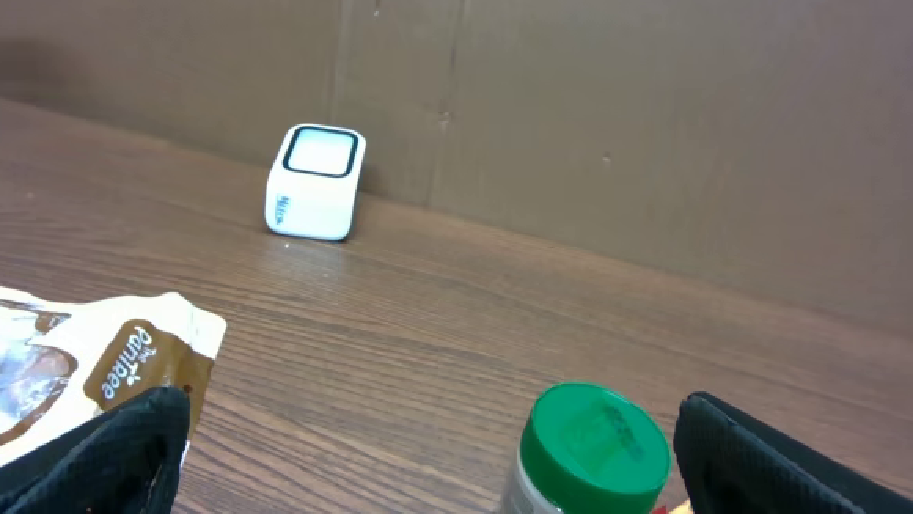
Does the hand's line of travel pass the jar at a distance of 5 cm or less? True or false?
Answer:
False.
